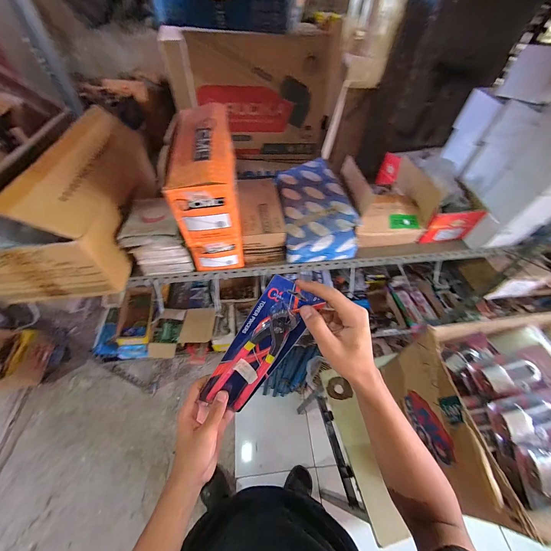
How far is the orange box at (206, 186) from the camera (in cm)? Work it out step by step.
Edge pixels: (192, 108), (205, 271)
True size ≈ 40.0 cm
Size in the image = √((205 − 192)² + (271 − 108)²) = 164 px
Focal length ≈ 240 px
Depth = focal length × true size / size in the image = 240 × 40.0 / 164 = 58.5 cm
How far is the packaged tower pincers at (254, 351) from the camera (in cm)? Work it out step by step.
Edge pixels: (285, 278), (205, 405)
True size ≈ 22.3 cm
Size in the image = √((285 − 205)² + (405 − 278)²) = 150 px
Depth = focal length × true size / size in the image = 240 × 22.3 / 150 = 35.7 cm
